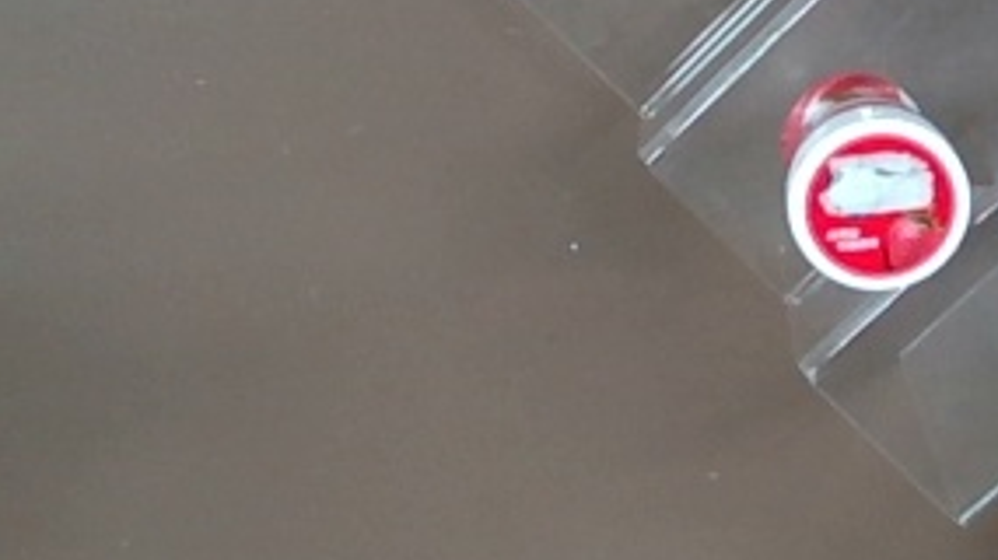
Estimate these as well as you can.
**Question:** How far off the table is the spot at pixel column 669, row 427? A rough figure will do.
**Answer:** about 0 centimetres

